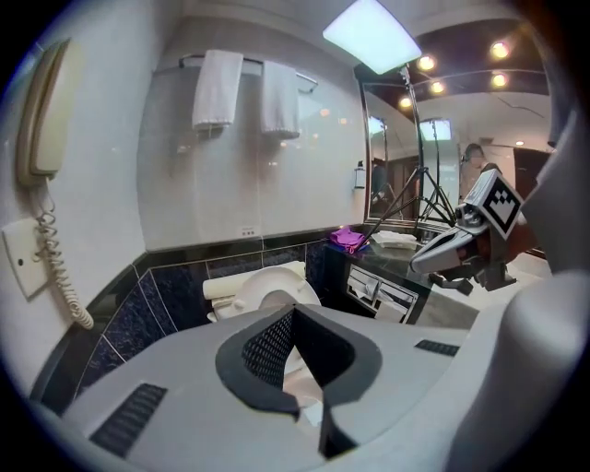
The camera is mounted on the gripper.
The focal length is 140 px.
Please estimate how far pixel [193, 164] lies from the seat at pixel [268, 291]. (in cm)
50.6 centimetres
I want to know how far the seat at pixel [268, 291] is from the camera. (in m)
0.416 metres
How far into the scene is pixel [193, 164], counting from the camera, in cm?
39.7 centimetres
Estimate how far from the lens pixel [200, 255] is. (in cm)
47.6 centimetres
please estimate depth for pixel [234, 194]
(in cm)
49.3 centimetres
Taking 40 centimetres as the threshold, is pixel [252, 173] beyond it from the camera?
yes
